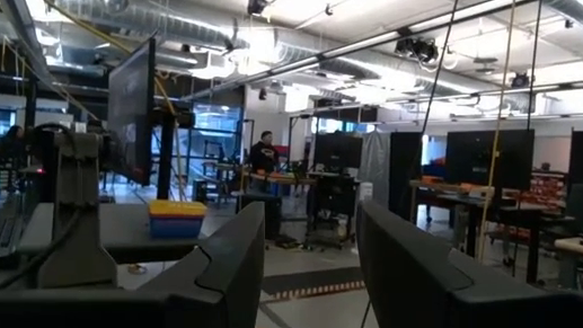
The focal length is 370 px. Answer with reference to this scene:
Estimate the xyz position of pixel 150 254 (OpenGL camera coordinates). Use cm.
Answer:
(-36.2, -23.0, -92.7)

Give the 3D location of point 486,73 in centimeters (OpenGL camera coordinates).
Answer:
(277.7, 129.0, -529.1)

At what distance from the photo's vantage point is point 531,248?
2.714 meters

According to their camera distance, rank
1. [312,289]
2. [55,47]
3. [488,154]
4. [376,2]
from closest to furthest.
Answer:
[488,154] < [312,289] < [376,2] < [55,47]

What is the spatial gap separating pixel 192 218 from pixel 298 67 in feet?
14.102

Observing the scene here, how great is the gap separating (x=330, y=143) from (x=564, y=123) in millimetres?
2932

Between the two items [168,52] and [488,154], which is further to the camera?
[168,52]

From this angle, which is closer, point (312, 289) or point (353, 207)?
point (312, 289)

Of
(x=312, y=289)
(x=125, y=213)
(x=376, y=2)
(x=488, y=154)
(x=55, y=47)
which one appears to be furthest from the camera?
(x=55, y=47)

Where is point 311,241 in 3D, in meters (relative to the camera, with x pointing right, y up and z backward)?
(0.250, -0.990, -4.721)

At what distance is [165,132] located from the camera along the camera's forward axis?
132.0 centimetres

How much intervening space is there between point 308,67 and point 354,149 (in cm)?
130.9

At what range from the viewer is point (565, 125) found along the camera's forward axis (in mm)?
4695

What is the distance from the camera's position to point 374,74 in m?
5.418

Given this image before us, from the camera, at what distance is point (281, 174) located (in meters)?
5.280

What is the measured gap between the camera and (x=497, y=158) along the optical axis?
8.270 feet

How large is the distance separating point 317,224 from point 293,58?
7.540ft

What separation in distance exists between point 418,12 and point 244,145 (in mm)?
2985

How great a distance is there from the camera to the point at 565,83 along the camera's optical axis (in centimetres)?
476.7

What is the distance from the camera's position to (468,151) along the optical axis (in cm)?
288.4

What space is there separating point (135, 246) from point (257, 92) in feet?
16.215

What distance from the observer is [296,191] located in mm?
5335

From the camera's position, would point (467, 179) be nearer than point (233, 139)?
Yes
